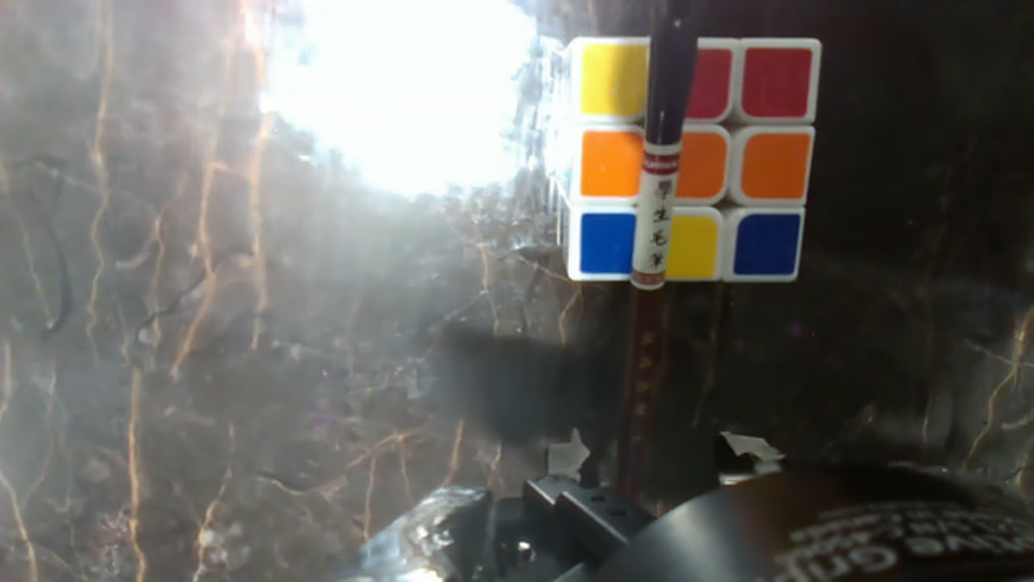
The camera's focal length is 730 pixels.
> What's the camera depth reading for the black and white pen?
around 13.7 centimeters
